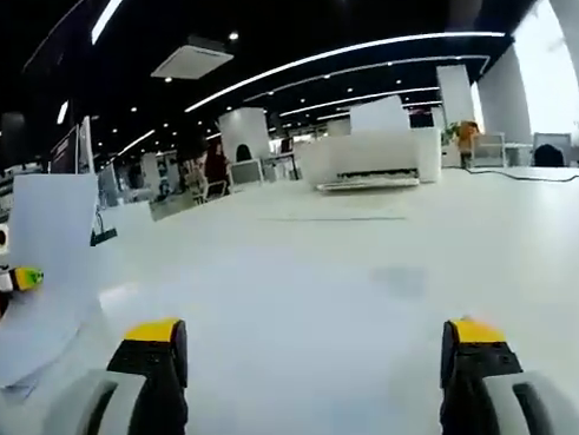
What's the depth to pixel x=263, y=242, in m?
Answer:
0.369
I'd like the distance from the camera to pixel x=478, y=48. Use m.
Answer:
3.011
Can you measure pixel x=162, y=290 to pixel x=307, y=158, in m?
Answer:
0.569
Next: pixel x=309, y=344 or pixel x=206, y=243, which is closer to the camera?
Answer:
pixel x=309, y=344
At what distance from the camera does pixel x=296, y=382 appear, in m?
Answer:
0.114
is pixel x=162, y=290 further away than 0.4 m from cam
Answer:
no
